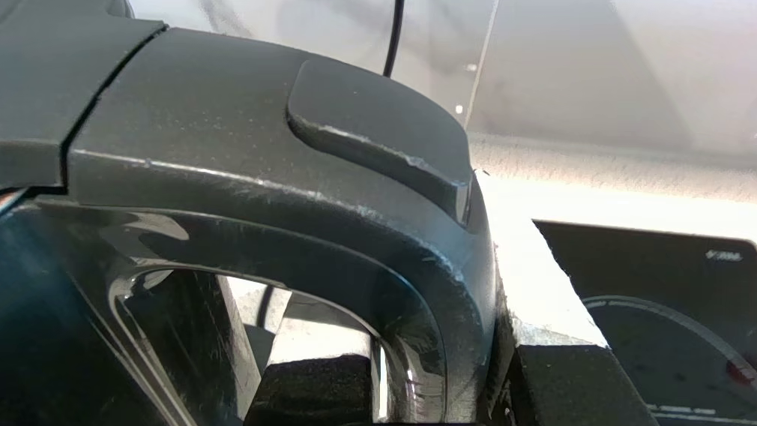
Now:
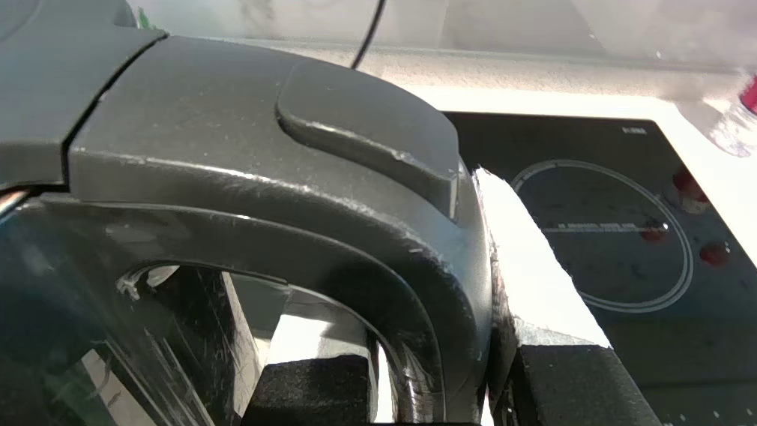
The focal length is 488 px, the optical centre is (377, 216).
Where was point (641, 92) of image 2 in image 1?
[739, 197]
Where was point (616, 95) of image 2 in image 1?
[702, 199]
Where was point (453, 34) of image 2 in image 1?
[485, 117]
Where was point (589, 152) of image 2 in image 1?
[657, 282]
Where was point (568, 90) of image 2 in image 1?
[636, 189]
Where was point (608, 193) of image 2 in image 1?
[679, 347]
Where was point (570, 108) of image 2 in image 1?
[637, 214]
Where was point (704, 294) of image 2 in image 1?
out of view
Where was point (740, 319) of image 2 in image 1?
out of view
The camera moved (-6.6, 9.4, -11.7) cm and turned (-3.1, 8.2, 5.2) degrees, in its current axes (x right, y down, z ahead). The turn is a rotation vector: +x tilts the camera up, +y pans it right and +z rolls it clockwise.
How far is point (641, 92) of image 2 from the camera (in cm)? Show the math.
Match in image 1: (739, 197)
Lens distortion: small
Without the rotation = (739, 197) rotated by (3.1, -8.2, -5.2) degrees = (638, 146)
Disparity in y = 146 − 92 = 54 px
Pixels from centre = 146 − 216 = -70 px
Depth = (focal length × move down − pixels from centre × move ahead) ÷ disparity = (488 × 9.4 − (-70) × (-11.7)) ÷ 54 = (4587.2 − 819) ÷ 54 = 3768.2 ÷ 54 = 69.8 cm
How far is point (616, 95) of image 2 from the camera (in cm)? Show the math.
Match in image 1: (702, 199)
Lens distortion: small
Without the rotation = (702, 199) rotated by (3.1, -8.2, -5.2) degrees = (607, 151)
Disparity in y = 151 − 95 = 56 px
Pixels from centre = 151 − 216 = -65 px
Depth = (focal length × move down − pixels from centre × move ahead) ÷ disparity = (488 × 9.4 − (-65) × (-11.7)) ÷ 56 = (4587.2 − 760.5) ÷ 56 = 3826.7 ÷ 56 = 68.3 cm
